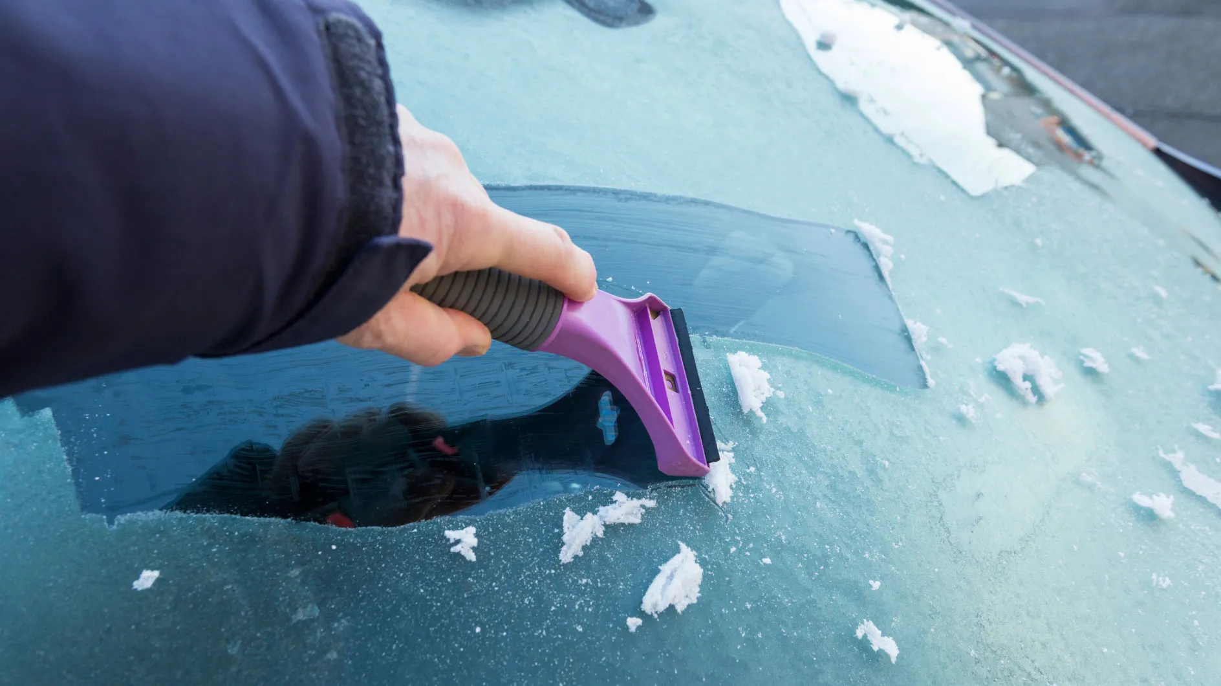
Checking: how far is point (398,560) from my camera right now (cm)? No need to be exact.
46
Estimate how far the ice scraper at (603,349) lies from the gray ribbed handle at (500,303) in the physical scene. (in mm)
72
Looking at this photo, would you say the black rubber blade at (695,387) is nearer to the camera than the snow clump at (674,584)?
no
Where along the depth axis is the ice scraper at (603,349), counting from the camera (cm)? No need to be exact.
49
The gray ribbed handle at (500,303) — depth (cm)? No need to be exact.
45
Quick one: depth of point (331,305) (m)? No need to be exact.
0.32
